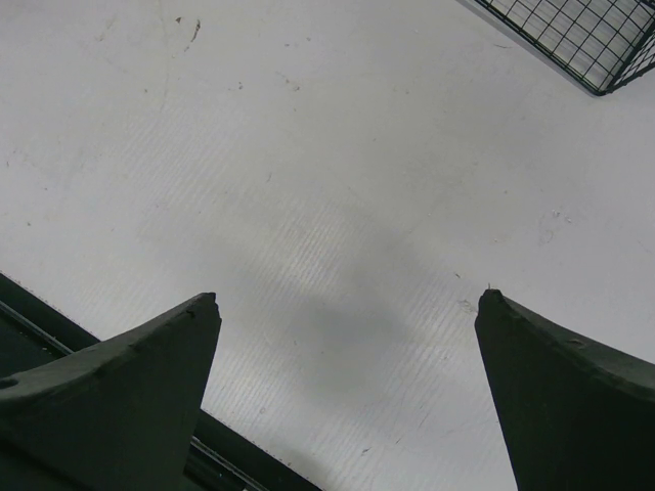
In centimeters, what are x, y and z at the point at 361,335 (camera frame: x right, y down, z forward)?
(2.5, 6.5, 31.8)

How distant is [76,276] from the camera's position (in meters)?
0.336

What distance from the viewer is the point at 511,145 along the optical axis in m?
0.320

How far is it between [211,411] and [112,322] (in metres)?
0.098

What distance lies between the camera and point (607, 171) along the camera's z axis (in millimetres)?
314

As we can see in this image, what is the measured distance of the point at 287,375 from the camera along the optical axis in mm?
320

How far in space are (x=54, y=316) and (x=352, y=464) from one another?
0.245 meters

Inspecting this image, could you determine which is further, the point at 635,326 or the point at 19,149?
the point at 19,149

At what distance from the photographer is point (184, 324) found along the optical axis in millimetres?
120

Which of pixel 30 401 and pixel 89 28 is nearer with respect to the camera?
pixel 30 401

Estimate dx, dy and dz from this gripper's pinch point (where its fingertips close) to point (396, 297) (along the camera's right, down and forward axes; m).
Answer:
(0.044, 0.018, 0.169)

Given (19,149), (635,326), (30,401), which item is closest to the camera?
(30,401)

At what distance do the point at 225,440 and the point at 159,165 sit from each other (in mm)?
209

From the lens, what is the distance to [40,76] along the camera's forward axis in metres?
0.349

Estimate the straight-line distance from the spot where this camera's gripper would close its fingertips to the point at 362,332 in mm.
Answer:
176

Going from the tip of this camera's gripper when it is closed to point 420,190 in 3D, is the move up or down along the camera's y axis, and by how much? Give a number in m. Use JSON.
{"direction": "up", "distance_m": 0.059}

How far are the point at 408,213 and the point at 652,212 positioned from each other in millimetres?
179

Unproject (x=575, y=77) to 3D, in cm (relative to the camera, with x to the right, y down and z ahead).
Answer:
(18.5, -12.5, 31.8)

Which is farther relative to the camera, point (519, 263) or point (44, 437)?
point (519, 263)

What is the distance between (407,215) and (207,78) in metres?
0.183

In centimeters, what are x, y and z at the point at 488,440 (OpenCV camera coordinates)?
(11.5, 13.9, 30.7)

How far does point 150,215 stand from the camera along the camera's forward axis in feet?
1.100

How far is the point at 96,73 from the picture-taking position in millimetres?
346

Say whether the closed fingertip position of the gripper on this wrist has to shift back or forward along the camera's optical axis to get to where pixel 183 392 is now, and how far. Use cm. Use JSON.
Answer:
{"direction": "back", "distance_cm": 3.1}

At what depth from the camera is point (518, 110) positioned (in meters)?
0.322

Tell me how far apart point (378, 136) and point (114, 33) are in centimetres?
21.8

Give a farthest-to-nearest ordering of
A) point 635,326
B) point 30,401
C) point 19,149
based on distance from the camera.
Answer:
point 19,149 > point 635,326 > point 30,401
